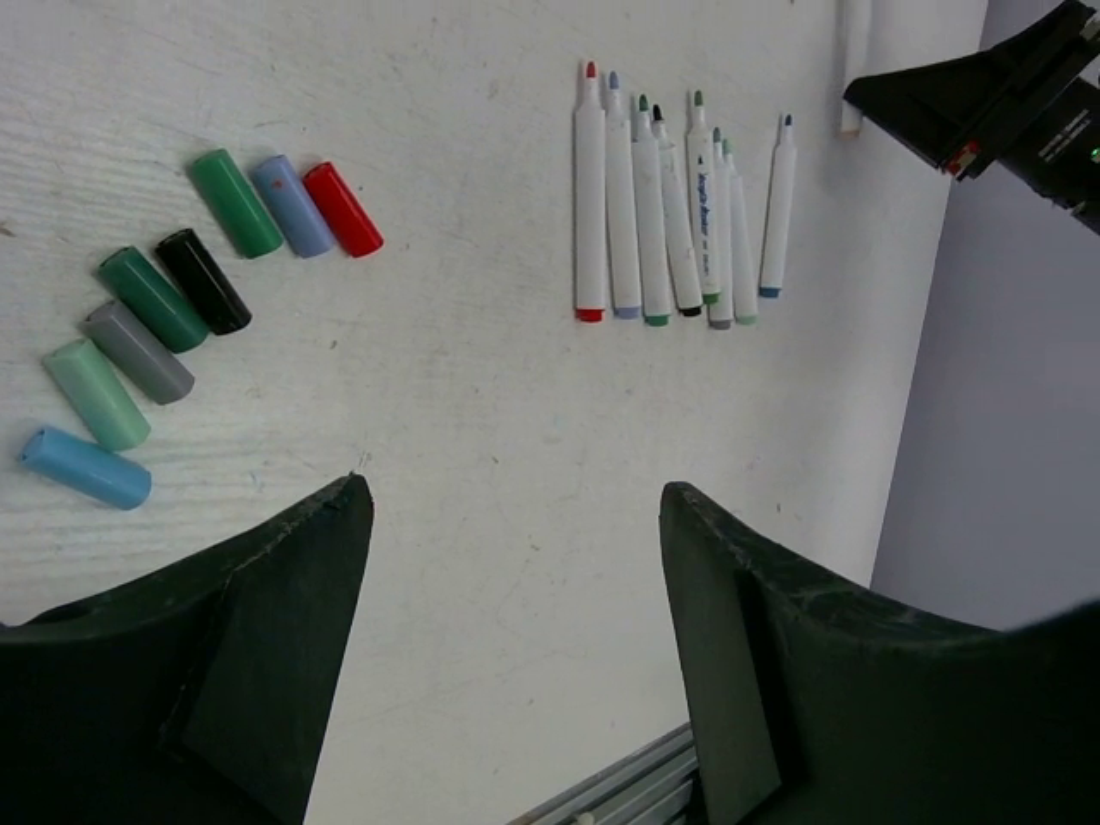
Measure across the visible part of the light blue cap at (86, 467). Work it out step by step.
Actual span ≈ 1.3 cm
Edge pixels: (77, 489), (97, 445)
Span in the image = √((97 − 77)² + (489 − 445)²) = 48 px
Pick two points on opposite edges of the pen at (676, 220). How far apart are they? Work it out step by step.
Actual span ≈ 11.0 cm
Edge pixels: (659, 106), (691, 317)
Span in the image = √((691 − 659)² + (317 − 106)²) = 213 px
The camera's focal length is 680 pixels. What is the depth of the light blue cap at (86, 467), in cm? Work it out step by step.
Distance = focal length × actual span / span in the image = 680 × 1.3 / 48 = 18.4 cm
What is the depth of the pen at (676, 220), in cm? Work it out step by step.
Distance = focal length × actual span / span in the image = 680 × 11.0 / 213 = 35.1 cm
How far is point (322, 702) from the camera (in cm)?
11.9
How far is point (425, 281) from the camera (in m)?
0.26
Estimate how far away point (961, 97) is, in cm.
40.9
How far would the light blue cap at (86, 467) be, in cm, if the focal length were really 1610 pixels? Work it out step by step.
Distance = focal length × actual span / span in the image = 1610 × 1.3 / 48 = 43.6 cm
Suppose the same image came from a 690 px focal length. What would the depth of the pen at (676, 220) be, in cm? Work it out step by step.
Distance = focal length × actual span / span in the image = 690 × 11.0 / 213 = 35.6 cm
